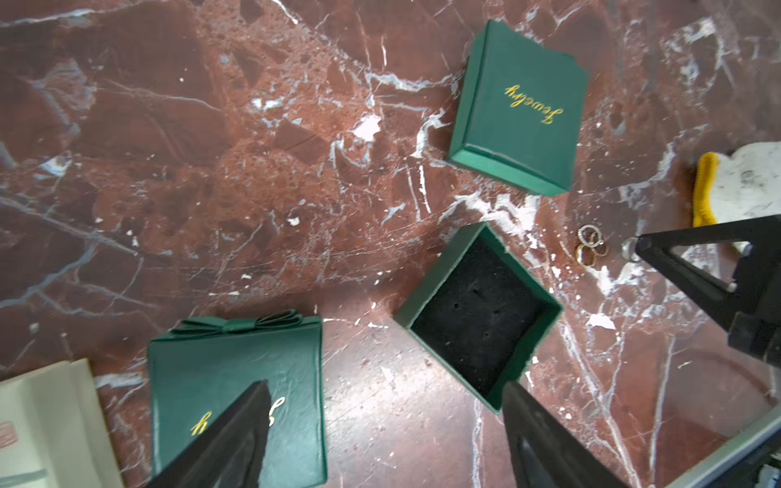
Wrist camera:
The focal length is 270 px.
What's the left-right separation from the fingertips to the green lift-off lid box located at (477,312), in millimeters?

right: 60 mm

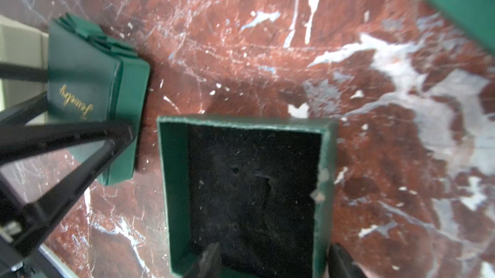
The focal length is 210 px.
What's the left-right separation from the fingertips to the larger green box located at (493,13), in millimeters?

right: 54 mm

